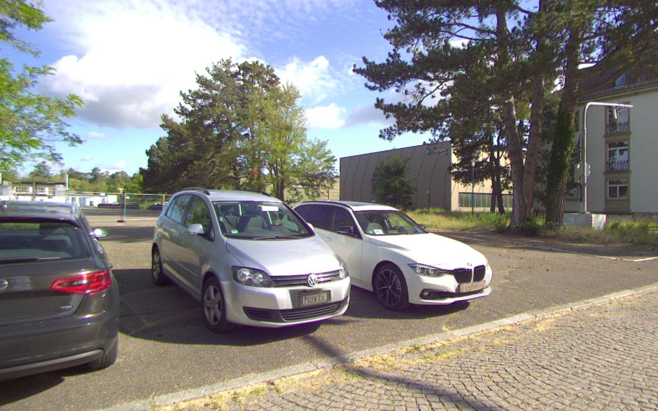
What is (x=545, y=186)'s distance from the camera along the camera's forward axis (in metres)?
18.5

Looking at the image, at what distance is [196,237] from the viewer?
5342mm

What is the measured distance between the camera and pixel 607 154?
139 ft

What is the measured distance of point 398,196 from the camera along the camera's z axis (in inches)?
1878

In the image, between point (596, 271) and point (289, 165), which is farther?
point (289, 165)

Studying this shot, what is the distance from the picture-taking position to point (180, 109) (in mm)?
48230

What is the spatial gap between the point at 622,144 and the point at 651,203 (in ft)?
19.0

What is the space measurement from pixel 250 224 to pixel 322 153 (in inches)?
1521

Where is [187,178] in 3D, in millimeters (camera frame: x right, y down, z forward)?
(-15013, -2794, 43562)

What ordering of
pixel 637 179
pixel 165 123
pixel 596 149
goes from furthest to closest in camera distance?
1. pixel 165 123
2. pixel 596 149
3. pixel 637 179

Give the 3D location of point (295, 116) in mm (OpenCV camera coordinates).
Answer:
(-3500, -8923, 42858)

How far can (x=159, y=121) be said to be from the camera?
4653 centimetres

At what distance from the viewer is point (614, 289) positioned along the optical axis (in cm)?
768

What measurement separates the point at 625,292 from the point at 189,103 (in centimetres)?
4888

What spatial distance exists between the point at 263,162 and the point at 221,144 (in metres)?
4.83

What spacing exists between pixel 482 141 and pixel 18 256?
42.3 metres

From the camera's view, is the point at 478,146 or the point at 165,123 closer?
the point at 478,146

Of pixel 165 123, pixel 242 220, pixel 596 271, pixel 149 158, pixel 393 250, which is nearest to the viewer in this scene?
pixel 393 250

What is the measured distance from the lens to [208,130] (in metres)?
51.4

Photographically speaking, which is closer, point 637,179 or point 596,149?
point 637,179

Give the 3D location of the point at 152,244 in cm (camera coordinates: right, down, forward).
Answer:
(-306, 65, 711)

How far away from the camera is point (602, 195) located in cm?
4112

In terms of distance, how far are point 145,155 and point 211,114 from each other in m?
33.2
